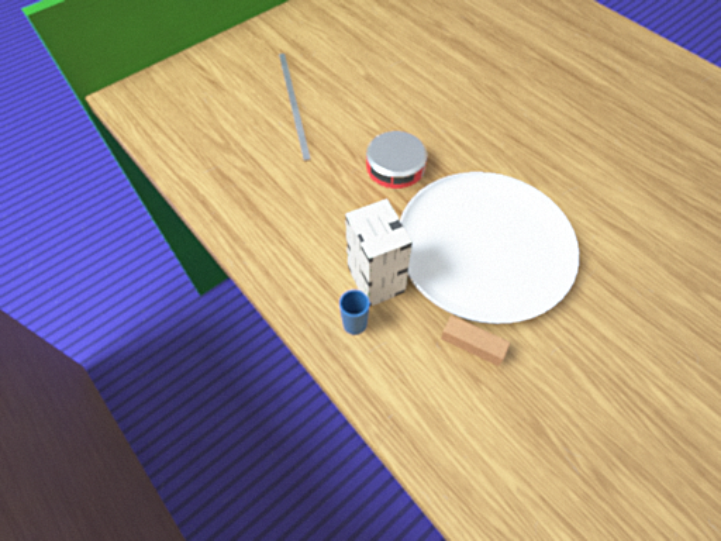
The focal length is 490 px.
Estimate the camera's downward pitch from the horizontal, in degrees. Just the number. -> 60
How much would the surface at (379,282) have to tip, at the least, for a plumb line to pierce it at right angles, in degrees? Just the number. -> 90
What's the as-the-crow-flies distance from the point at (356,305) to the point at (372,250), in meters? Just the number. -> 0.094
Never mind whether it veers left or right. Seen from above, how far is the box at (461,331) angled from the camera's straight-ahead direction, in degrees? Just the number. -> 62
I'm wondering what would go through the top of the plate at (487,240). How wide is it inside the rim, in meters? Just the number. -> 0.223
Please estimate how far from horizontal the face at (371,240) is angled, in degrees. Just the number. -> 1
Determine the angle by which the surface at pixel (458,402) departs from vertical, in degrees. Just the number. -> 90
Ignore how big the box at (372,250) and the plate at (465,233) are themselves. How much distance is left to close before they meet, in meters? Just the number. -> 0.009
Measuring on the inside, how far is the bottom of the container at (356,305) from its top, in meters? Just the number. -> 0.051
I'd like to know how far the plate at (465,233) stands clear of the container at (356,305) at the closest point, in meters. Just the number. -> 0.069
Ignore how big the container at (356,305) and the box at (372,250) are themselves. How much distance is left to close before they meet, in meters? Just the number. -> 0.010
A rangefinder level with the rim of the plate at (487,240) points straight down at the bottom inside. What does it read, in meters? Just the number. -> 0.018
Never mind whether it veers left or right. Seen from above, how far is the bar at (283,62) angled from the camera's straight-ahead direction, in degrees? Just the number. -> 13
